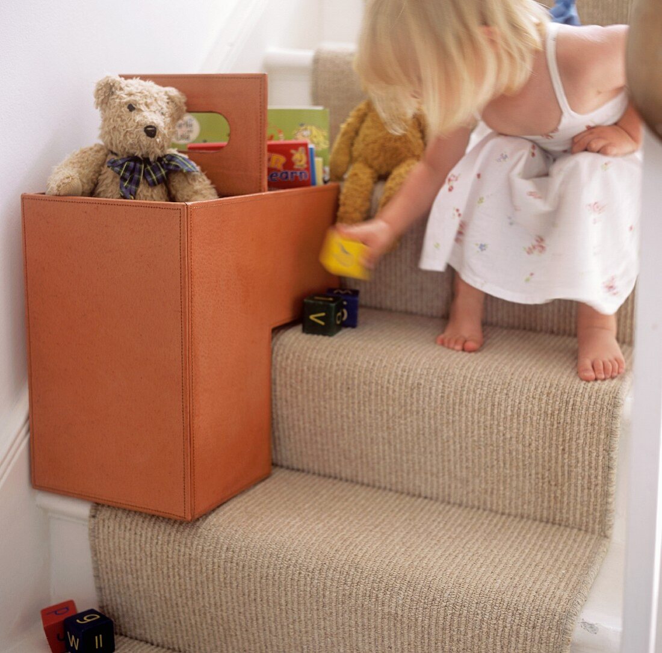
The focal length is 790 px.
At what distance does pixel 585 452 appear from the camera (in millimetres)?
1015

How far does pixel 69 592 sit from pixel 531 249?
0.87 m

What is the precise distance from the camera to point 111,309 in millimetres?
1048

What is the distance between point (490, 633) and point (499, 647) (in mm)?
18

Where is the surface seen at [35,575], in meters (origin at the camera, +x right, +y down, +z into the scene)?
(-0.44, 0.37, 1.17)

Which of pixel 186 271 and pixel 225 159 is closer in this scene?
pixel 186 271

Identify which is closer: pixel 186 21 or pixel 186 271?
pixel 186 271

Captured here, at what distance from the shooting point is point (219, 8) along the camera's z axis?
4.95 feet

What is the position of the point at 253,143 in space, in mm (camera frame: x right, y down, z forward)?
(-113, -266, 1151)

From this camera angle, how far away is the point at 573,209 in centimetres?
113

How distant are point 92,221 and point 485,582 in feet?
2.18

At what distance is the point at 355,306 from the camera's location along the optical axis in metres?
1.28

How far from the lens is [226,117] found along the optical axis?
116 centimetres

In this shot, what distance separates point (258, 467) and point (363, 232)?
1.29ft

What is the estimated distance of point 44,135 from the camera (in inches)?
43.9

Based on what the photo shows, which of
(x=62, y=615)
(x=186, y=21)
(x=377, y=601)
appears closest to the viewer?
(x=377, y=601)

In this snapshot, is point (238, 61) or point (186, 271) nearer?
point (186, 271)

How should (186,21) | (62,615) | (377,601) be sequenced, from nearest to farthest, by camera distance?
1. (377,601)
2. (62,615)
3. (186,21)

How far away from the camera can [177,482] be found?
105 centimetres

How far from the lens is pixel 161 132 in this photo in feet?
3.59

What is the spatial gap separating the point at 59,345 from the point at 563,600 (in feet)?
2.36

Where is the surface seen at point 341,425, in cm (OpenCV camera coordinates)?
(2, 15, 117)

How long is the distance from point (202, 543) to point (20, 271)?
457mm
